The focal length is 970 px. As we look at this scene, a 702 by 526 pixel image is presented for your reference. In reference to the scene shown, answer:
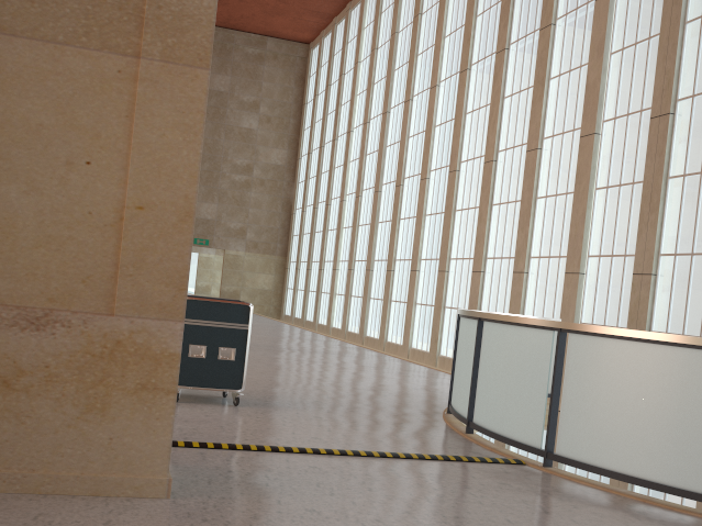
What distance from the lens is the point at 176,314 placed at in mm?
8068

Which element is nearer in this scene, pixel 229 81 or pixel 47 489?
pixel 47 489

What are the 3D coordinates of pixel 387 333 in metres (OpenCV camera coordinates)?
(1.49, 2.89, 39.77)

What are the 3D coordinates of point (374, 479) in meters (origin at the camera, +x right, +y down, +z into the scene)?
(0.23, 2.17, 9.67)

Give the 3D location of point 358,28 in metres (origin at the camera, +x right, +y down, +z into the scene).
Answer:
(0.44, -11.93, 50.42)

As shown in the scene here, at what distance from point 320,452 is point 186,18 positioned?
502cm

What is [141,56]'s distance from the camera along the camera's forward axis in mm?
8021

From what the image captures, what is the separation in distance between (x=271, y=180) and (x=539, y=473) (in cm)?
5295

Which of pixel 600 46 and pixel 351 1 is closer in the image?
pixel 600 46

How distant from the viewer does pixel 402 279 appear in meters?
38.6

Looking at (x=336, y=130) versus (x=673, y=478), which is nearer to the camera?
(x=673, y=478)

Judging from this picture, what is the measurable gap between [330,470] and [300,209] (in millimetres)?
51516

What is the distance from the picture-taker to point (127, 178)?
8.01 metres

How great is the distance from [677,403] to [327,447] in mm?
4064

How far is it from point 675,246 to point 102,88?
15055mm

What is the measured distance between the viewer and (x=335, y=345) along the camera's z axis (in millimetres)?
33407

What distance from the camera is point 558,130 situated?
86.5 feet

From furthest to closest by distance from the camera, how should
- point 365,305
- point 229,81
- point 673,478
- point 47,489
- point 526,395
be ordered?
point 229,81, point 365,305, point 526,395, point 673,478, point 47,489

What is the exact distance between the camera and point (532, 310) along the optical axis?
26.6 m

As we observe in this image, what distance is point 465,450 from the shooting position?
39.9 ft

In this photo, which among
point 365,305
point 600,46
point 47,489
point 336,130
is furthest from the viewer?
point 336,130

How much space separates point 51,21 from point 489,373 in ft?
24.5

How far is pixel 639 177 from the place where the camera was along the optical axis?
21897 millimetres
